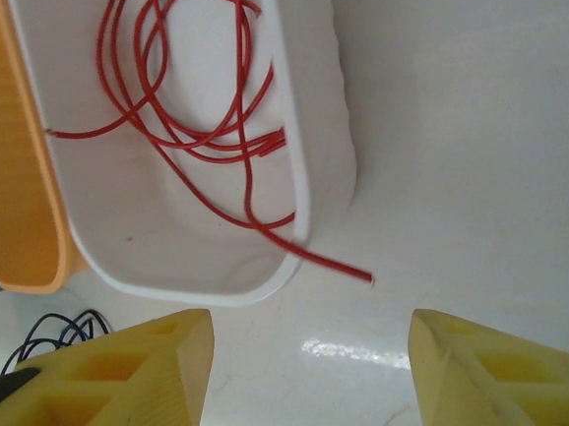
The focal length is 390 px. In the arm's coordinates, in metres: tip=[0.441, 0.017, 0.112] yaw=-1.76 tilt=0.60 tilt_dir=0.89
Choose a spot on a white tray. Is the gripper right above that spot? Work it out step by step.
White tray: pixel (323, 142)
Where the gripper would land: (419, 229)
Offset right in the image ≈ -0.024 m
Offset up in the image ≈ 0.041 m
Image right, in the arm's axes = (cos(yaw), sin(yaw)) = (cos(-1.76), sin(-1.76)) = (-0.188, -0.982)
Image up, in the arm's axes = (-sin(yaw), cos(yaw)) = (0.982, -0.188)
Move = offset right × image right + offset up × image up = -0.024 × (-0.188, -0.982) + 0.041 × (0.982, -0.188) = (0.045, 0.016) m
Goal = tip + move = (0.441, 0.017) + (0.045, 0.016) = (0.486, 0.033) m
Distance to move = √(0.045² + 0.016²) = 0.048 m
Lined up (within 0.02 m)? 0.048 ≥ 0.02, so no
